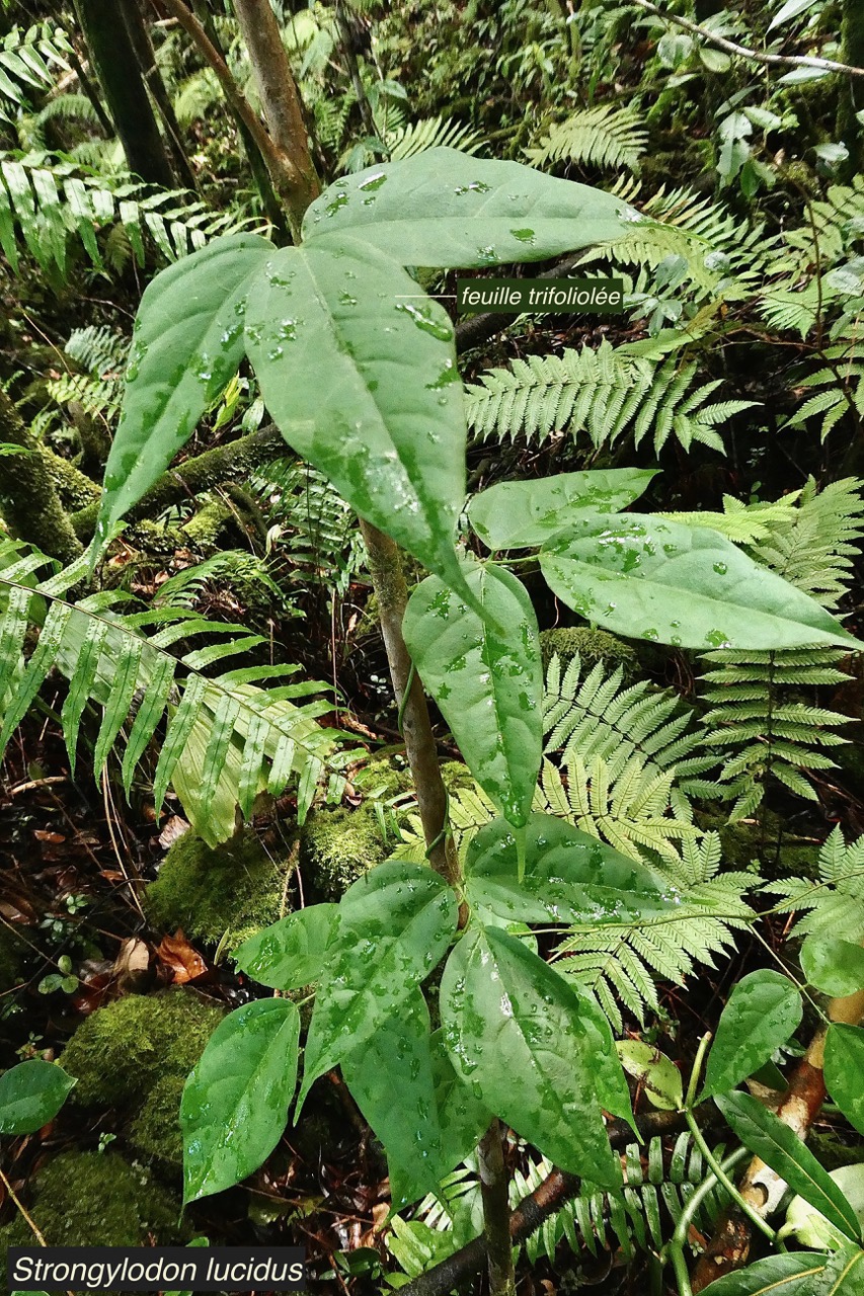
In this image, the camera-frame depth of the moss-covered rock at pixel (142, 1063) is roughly 81.0 centimetres.
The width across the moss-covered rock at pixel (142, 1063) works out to 14.7 centimetres.
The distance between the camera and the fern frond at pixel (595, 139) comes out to 135.2 centimetres.
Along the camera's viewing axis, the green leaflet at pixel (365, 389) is 26.1 centimetres out.
